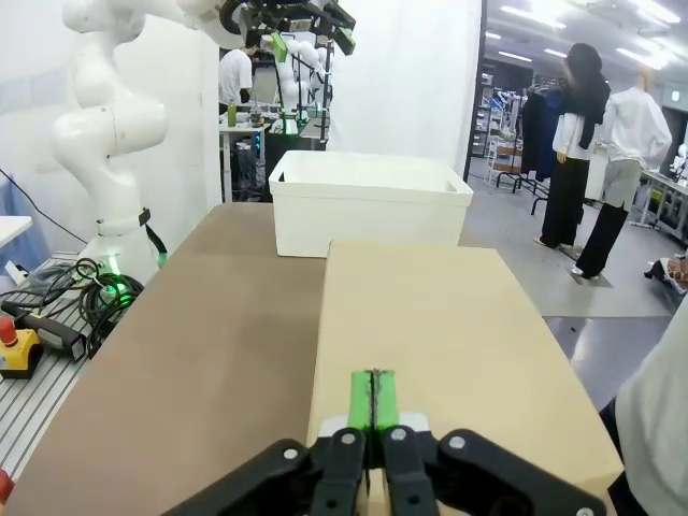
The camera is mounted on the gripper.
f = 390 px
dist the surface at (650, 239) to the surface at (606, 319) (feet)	8.5
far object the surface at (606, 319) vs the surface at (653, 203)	surface at (653, 203)
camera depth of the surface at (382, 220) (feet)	2.2
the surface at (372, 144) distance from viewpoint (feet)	7.8
